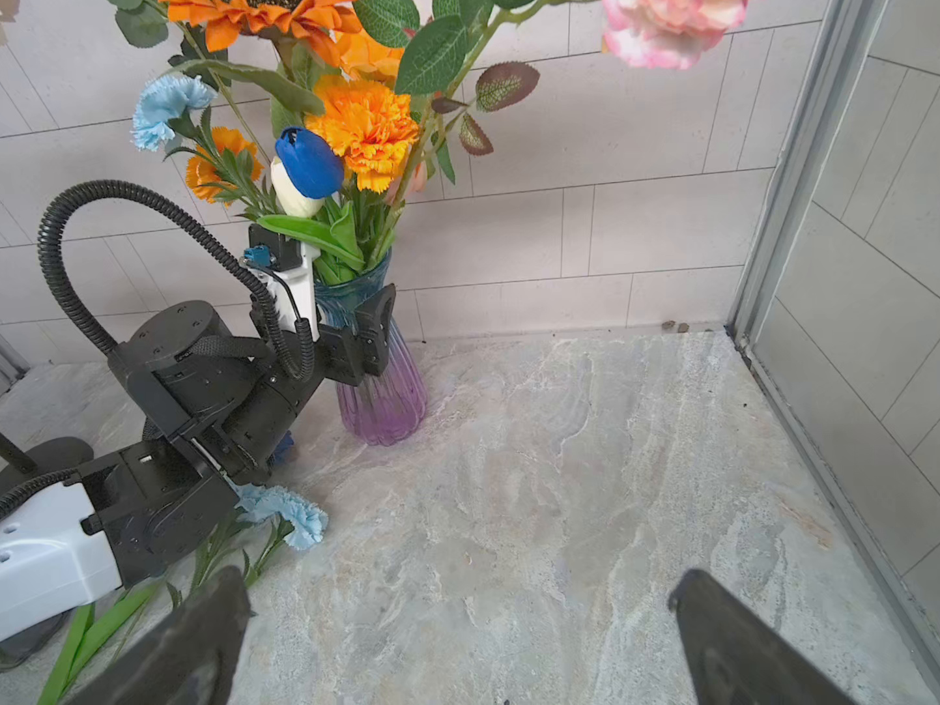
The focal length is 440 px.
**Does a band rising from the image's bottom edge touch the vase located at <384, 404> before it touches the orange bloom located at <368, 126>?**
yes

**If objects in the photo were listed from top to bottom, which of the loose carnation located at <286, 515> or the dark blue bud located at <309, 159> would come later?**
the loose carnation

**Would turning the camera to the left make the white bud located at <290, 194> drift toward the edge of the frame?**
no

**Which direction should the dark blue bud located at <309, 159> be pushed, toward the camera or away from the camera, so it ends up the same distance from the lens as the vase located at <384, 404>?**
away from the camera

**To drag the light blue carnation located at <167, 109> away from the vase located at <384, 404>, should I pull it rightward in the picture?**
no

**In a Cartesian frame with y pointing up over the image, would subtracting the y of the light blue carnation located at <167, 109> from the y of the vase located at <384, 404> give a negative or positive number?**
negative

